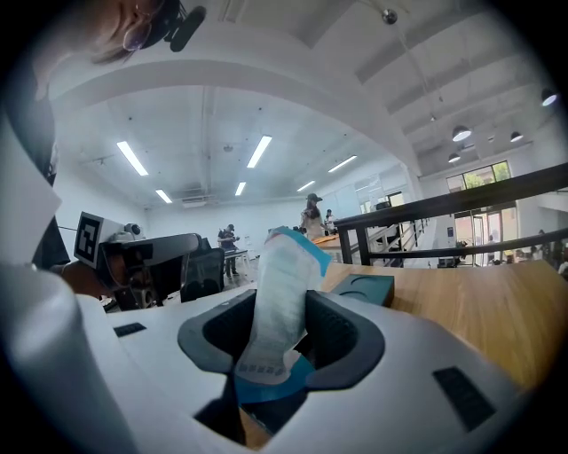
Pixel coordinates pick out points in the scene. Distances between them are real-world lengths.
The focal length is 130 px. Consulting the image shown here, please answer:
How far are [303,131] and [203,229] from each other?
537.0 cm

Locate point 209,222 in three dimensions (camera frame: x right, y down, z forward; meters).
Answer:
(-3.318, -0.165, 5.514)

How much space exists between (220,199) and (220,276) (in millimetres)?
5375

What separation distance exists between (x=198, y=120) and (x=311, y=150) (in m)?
3.766

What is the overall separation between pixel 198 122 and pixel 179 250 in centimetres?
337.2

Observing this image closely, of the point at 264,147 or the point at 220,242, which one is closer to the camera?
the point at 264,147

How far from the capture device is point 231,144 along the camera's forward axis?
326.9cm

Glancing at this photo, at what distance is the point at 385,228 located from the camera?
5.191 feet

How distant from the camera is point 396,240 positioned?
55.75 inches

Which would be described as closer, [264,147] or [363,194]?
[264,147]

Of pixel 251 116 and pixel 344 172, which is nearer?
pixel 251 116

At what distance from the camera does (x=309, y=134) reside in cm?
362.7

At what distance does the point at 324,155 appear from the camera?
16.650ft

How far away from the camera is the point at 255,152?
9.070ft

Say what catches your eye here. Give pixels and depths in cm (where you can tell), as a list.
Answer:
- box (362, 288): 32.1 cm
- packet (279, 288)

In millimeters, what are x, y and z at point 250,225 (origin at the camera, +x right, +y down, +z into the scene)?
(-1583, -7, 6326)

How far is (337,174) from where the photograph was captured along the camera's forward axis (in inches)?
228.51

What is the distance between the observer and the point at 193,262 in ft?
3.679
